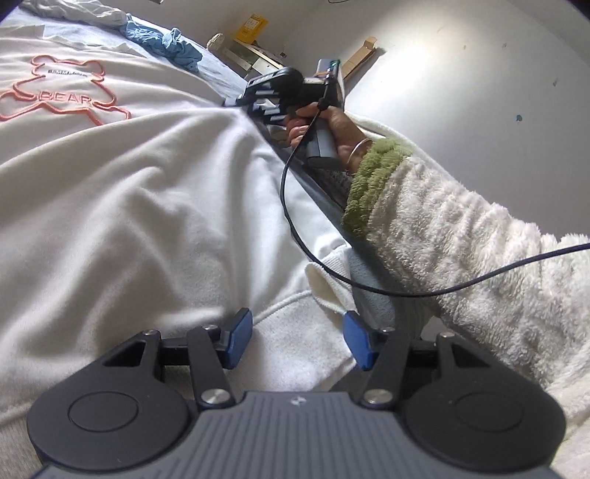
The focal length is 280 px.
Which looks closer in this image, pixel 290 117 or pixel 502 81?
pixel 290 117

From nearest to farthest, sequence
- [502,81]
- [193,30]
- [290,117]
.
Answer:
[290,117]
[502,81]
[193,30]

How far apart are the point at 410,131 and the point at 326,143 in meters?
1.676

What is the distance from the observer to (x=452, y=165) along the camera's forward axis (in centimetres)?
156.6

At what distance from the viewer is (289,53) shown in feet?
6.606

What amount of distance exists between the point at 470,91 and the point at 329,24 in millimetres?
1365

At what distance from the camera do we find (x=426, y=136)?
1621 millimetres

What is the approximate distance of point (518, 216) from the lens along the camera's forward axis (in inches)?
54.16

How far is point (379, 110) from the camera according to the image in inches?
69.05

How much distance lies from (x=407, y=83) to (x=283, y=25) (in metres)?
1.311

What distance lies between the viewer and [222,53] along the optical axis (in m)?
1.775

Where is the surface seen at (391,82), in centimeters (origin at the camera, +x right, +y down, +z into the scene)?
(70.6, -127.4, 167.4)

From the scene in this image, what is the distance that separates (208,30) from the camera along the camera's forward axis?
5.272ft

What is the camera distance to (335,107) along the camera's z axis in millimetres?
352

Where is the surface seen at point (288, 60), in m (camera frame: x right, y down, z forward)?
(-0.073, -1.733, 2.027)

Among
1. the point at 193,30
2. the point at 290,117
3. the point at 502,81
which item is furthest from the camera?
the point at 193,30

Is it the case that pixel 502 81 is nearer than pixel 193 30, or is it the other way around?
pixel 502 81

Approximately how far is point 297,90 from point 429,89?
1.804m

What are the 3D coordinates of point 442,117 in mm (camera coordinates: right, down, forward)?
(1006, -941, 1544)

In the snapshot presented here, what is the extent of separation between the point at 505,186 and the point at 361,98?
1.218m

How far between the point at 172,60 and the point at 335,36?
6.599 ft

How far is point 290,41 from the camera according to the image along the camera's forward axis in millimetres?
1998
